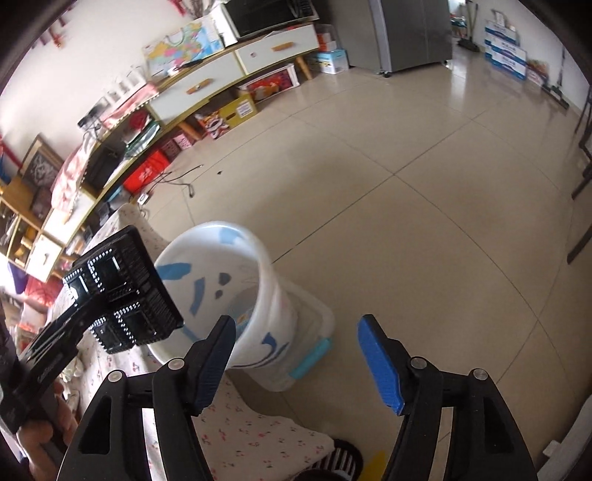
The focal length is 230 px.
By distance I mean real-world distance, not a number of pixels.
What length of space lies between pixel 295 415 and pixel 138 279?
1.372 ft

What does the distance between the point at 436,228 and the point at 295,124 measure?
0.71 metres

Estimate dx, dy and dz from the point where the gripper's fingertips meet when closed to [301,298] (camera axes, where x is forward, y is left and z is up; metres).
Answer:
(0.267, -0.006, -0.030)

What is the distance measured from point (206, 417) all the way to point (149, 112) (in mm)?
1270

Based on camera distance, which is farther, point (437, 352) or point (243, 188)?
point (243, 188)

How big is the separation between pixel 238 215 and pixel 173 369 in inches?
26.62

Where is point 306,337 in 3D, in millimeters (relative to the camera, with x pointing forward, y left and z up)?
(363, -16, -127)

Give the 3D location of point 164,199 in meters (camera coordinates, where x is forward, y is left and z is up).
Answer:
(0.895, 0.614, 0.280)

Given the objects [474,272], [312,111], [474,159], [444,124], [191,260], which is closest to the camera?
[191,260]

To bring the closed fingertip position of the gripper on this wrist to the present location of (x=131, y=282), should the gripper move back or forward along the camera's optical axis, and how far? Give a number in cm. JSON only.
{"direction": "forward", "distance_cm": 2.8}

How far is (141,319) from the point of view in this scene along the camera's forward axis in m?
0.17

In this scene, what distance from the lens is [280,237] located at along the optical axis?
2.030ft

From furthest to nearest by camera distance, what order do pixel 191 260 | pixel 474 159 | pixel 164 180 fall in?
pixel 164 180 → pixel 474 159 → pixel 191 260

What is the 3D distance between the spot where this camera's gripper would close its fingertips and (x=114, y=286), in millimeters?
162

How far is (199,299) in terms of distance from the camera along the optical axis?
0.36 metres

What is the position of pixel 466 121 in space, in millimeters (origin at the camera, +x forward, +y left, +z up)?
(635, -719, 593)

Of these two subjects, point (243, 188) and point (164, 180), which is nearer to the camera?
point (243, 188)

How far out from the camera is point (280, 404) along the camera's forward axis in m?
0.42

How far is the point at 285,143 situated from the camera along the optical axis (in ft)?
2.65

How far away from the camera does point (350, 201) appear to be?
0.61 meters

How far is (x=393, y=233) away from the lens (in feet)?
1.75

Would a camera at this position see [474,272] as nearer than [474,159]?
Yes

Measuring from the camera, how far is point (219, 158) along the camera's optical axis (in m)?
0.89

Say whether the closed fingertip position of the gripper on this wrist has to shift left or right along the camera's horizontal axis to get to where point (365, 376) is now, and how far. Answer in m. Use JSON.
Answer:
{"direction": "right", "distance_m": 0.138}

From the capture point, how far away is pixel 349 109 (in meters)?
0.82

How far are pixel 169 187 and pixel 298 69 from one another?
3.293 ft

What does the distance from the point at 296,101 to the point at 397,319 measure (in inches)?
42.96
